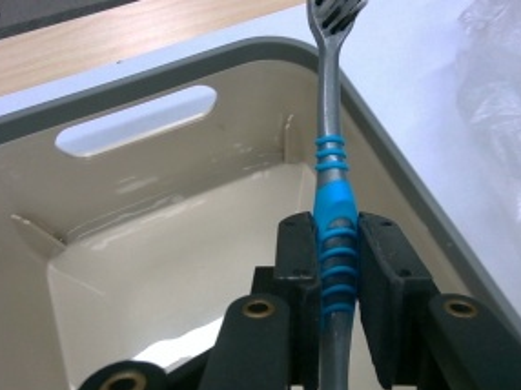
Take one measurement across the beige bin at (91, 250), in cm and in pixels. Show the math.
Real size ≈ 13.1 cm
Edges: (70, 97), (148, 344)
Apparent size = √((148 - 70)² + (344 - 97)²) = 259 px
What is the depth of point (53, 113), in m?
0.182
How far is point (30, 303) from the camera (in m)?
0.206
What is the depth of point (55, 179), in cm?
20.5
